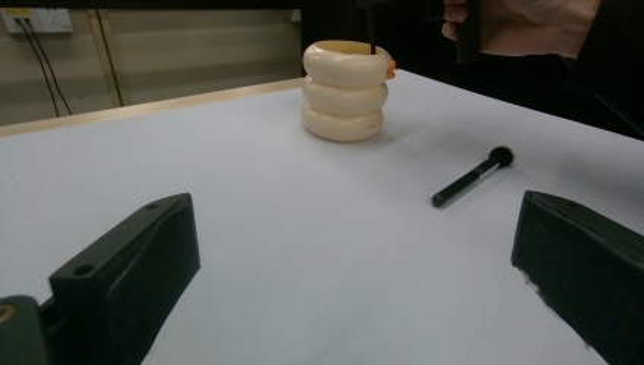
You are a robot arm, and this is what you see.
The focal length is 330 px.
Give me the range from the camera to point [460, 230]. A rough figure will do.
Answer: Roughly 270 millimetres
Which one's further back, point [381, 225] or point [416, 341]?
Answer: Point [381, 225]
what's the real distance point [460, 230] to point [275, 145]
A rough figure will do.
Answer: Roughly 212 millimetres
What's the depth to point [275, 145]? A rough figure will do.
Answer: Roughly 373 millimetres
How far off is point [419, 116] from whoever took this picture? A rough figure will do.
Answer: Roughly 483 millimetres
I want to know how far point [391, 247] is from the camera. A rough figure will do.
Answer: Roughly 248 millimetres
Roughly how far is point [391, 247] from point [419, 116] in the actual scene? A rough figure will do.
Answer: Roughly 291 millimetres
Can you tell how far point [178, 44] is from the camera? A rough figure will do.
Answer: Roughly 1424 millimetres
